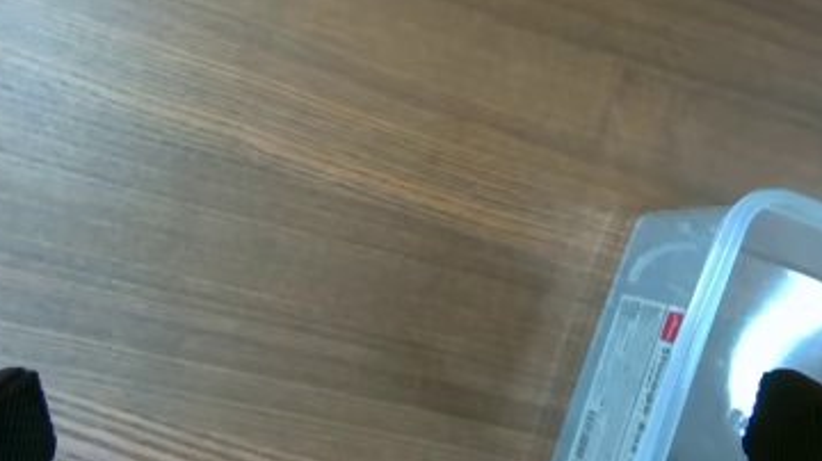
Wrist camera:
<question>How far left/right must the TCP travel to sit in line with the container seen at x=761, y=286, in cm? Roughly is fine.</question>
<answer>18 to the right</answer>
<question>i need the depth for the container
Use cm. Roughly is fine. Leave out the unit.</question>
<answer>36</answer>
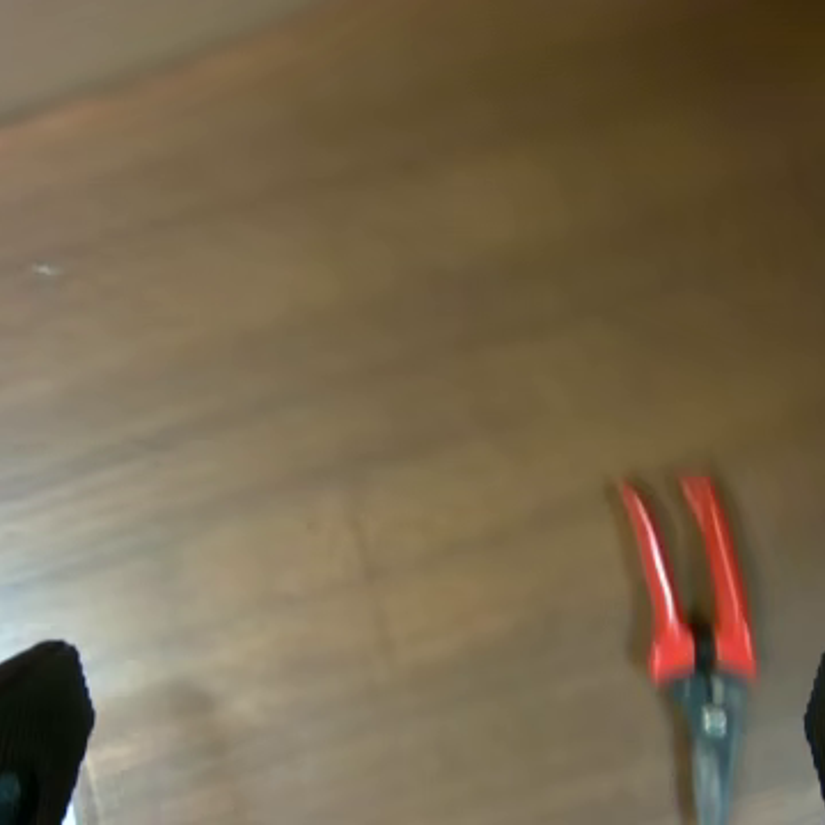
<question>How far left/right must the TCP travel to sit in line with the pliers, in cm? Roughly is fine.</question>
<answer>12 to the right</answer>
<question>i need the depth for the pliers
Use cm. Roughly is fine. Leave out the unit.</question>
<answer>37</answer>
